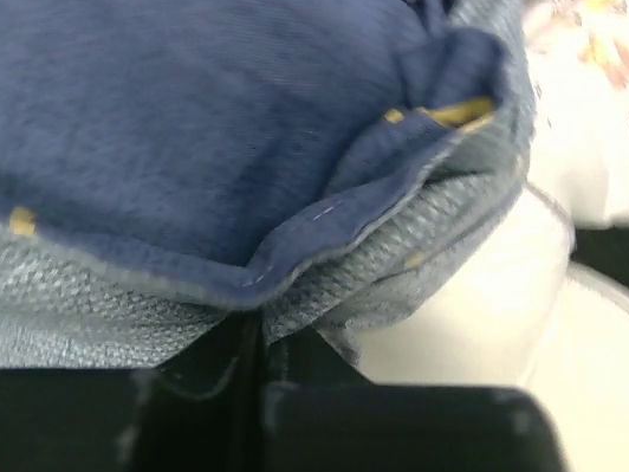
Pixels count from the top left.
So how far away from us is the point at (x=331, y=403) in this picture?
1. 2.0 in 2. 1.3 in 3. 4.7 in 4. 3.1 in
2.
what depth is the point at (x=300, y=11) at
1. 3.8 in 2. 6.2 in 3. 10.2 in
2.
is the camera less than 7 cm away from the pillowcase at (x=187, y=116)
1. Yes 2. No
2.
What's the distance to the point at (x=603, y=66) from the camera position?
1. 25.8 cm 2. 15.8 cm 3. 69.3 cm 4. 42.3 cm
4.
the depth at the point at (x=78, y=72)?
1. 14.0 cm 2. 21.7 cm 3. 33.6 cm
1.
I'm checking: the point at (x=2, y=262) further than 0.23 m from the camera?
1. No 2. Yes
1.
